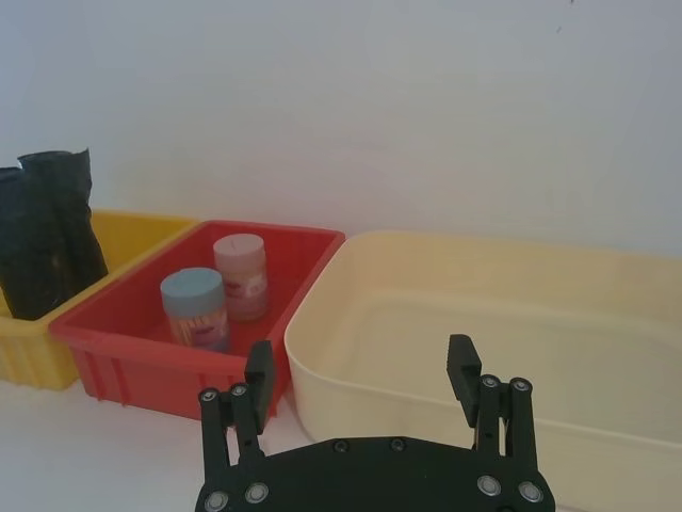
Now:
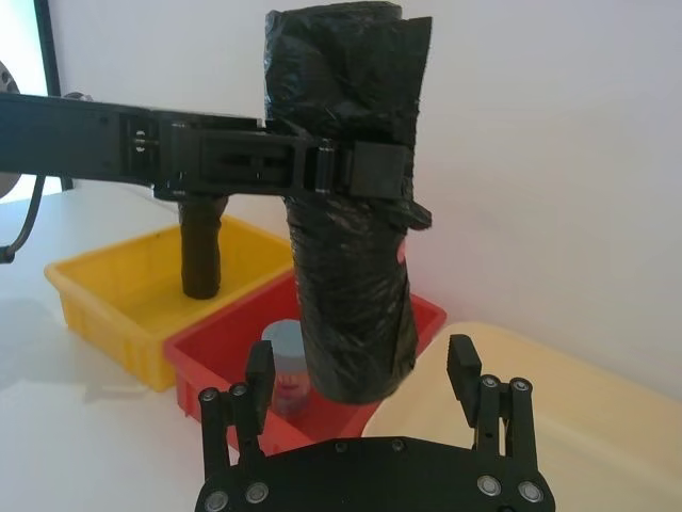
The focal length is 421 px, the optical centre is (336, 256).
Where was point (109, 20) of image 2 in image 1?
out of view
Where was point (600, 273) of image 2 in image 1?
[463, 157]
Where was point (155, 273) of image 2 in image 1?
hidden
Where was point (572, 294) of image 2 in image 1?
[447, 184]
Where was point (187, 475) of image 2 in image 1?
[114, 450]
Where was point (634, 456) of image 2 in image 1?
[528, 302]
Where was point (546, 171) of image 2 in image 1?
[394, 75]
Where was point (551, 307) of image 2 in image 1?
[433, 203]
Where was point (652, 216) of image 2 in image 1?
[488, 91]
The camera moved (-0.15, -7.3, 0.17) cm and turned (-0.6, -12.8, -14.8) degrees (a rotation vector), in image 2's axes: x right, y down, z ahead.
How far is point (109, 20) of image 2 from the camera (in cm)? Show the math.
In image 1: out of view, so can't triangulate
Depth by eye ≈ 70.5 cm
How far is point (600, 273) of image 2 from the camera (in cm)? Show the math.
In image 1: (463, 157)
Lens distortion: small
Corrected for the turn = (463, 157) rotated by (0.6, 12.8, 14.8) degrees = (600, 194)
Disparity in y = 194 − 273 = -79 px
Pixels from centre = 194 − 256 = -62 px
Depth = (focal length × move down − pixels from centre × move ahead) / disparity = (421 × (-7.3) − (-62) × 0.17) / (-79) = (-3073.3 − (-10.54)) / (-79) = -3062.76 / (-79) = 38.8 cm
